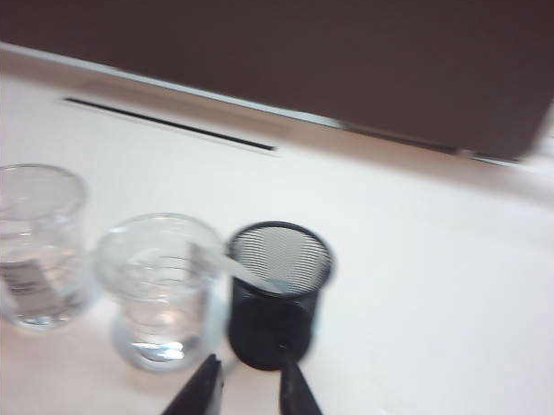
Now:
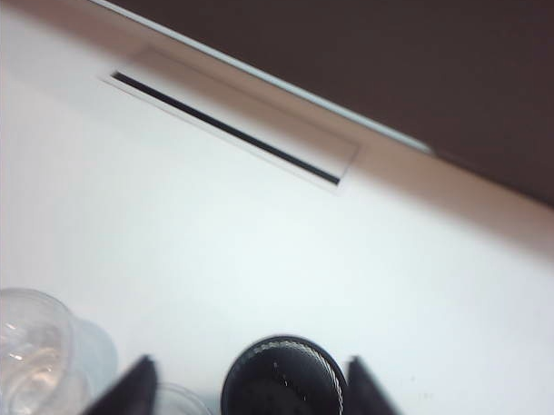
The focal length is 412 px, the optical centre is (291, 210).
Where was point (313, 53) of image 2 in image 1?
[235, 60]
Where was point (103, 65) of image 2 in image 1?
[54, 94]
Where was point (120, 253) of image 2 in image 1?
[94, 204]
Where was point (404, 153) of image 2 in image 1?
[322, 129]
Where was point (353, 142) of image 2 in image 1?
[280, 125]
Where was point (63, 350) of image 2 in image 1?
[74, 188]
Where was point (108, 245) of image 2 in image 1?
[82, 200]
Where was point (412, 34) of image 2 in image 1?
[306, 27]
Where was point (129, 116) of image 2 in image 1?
[85, 122]
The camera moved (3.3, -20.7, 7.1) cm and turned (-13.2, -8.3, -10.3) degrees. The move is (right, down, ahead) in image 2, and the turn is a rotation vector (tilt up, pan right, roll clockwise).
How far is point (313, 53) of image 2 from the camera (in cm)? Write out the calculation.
Same point in image 1: (235, 60)
Lens distortion: small
With the camera's turn undone = (235, 60) rotated by (13.2, 8.3, 10.3) degrees = (332, -62)
Parallax in y = -62 - 53 = -115 px
Pixels from centre = -62 - 210 = -272 px
Depth = (focal length · move down - pixels from centre · move ahead) / parallax = (412 · (-20.7) - (-272) · 7.1) / (-115) = (-8528.4 - (-1931.2)) / (-115) = -6597.2 / (-115) = 57.4 cm
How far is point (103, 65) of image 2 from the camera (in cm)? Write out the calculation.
Same point in image 1: (54, 94)
Lens distortion: small
With the camera's turn undone = (54, 94) rotated by (13.2, 8.3, 10.3) degrees = (141, -43)
Parallax in y = -43 - 65 = -108 px
Pixels from centre = -43 - 210 = -253 px
Depth = (focal length · move down - pixels from centre · move ahead) / parallax = (412 · (-20.7) - (-253) · 7.1) / (-108) = (-8528.4 - (-1796.3)) / (-108) = -6732.1 / (-108) = 62.3 cm
